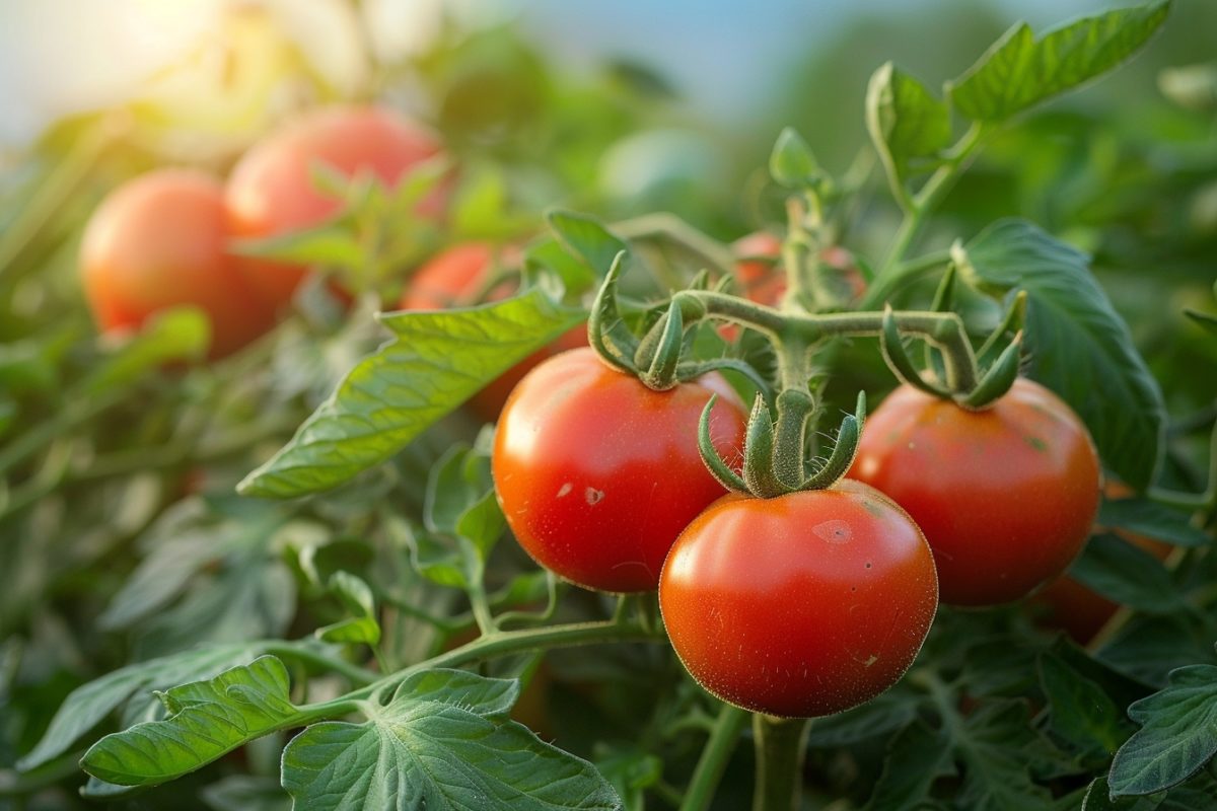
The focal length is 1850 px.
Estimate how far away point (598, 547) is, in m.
0.401
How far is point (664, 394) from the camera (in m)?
0.403
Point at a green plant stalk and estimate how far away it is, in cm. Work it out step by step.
Location: (931, 197)
Edge pixels: (875, 280), (981, 123)
Size in the image = √((981 - 875)² + (280 - 123)²) = 189 px
Physical size ≈ 4.9 cm
Depth = focal length · physical size / size in the image = 1850 · 4.9 / 189 = 48.0 cm
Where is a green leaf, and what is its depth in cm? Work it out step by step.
Location: (409, 389)
Edge pixels: (243, 494), (548, 297)
Size in the image = √((548 - 243)² + (494 - 297)²) = 363 px
Physical size ≈ 8.4 cm
Depth = focal length · physical size / size in the image = 1850 · 8.4 / 363 = 42.8 cm
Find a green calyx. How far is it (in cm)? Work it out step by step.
Location: (781, 447)
Edge pixels: (701, 457), (860, 435)
Size in the image = √((860 - 701)² + (457 - 435)²) = 161 px
Physical size ≈ 3.4 cm
Depth = focal length · physical size / size in the image = 1850 · 3.4 / 161 = 39.1 cm
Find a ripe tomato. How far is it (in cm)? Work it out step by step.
Location: (798, 598)
Edge pixels: (664, 615), (935, 581)
Size in the image = √((935 - 664)² + (615 - 581)²) = 273 px
Physical size ≈ 5.6 cm
Depth = focal length · physical size / size in the image = 1850 · 5.6 / 273 = 37.9 cm
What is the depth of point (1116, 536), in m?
0.472
